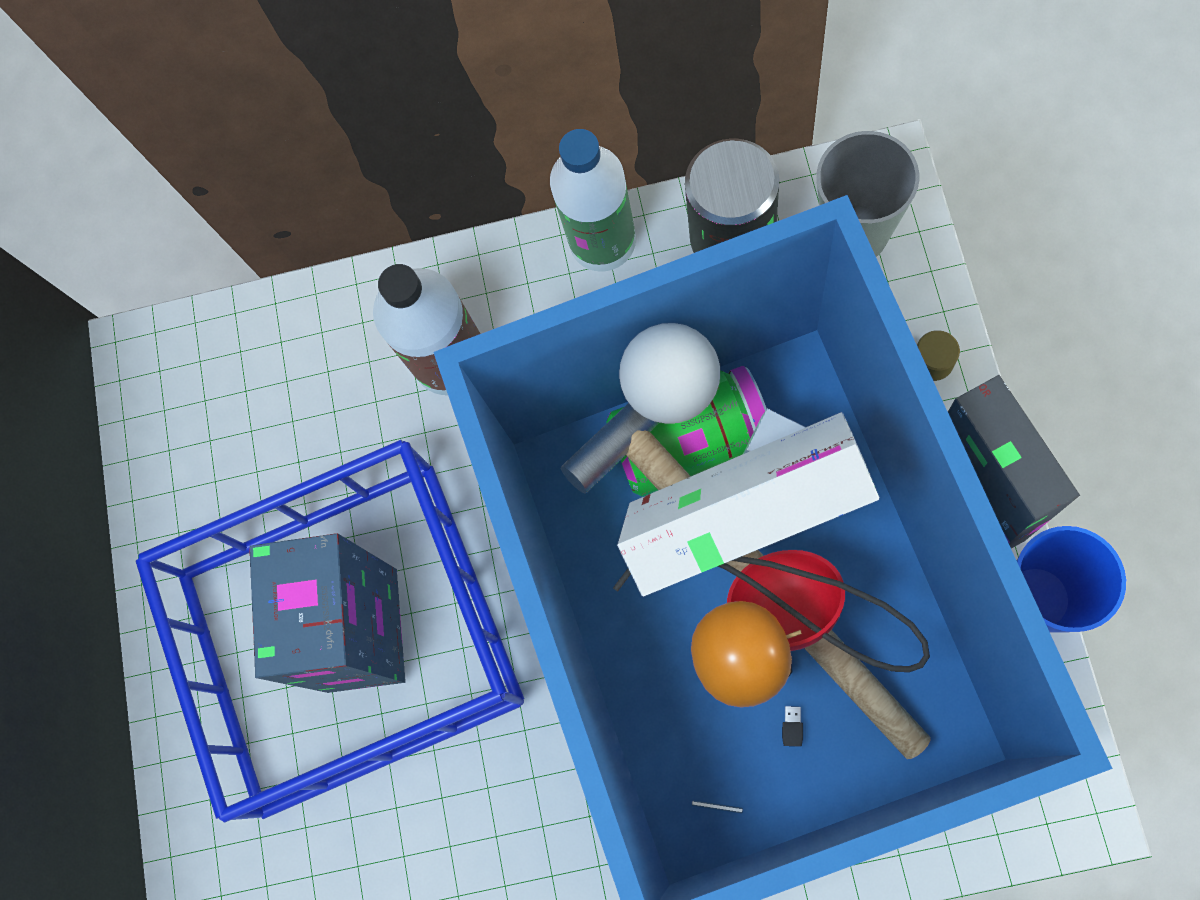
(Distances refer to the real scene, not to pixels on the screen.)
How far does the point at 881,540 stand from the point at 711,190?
1.014ft

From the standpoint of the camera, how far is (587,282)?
1086mm

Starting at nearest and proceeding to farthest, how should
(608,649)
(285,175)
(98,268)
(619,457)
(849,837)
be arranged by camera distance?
(849,837), (619,457), (608,649), (285,175), (98,268)

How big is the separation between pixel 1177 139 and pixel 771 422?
1.136m

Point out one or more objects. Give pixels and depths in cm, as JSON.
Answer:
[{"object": "cylinder", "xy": [939, 353], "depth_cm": 100.5}, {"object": "cup", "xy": [1073, 578], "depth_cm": 95.2}]

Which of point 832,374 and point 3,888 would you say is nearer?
point 3,888

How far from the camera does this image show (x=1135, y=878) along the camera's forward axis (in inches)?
59.53

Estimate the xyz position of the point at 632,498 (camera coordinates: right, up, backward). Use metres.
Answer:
(0.027, -0.040, -1.030)

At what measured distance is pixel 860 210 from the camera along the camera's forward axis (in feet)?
3.515

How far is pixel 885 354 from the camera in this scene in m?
0.846

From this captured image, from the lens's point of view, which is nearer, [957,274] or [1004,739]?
[1004,739]

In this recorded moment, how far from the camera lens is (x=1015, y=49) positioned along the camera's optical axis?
1806 mm

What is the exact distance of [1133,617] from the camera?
5.213 ft

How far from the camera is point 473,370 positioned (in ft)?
2.845

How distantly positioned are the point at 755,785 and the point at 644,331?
363 millimetres

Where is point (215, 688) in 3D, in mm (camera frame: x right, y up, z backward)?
(-309, -192, -1002)

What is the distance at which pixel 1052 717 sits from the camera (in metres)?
0.770

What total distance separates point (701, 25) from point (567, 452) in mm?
611
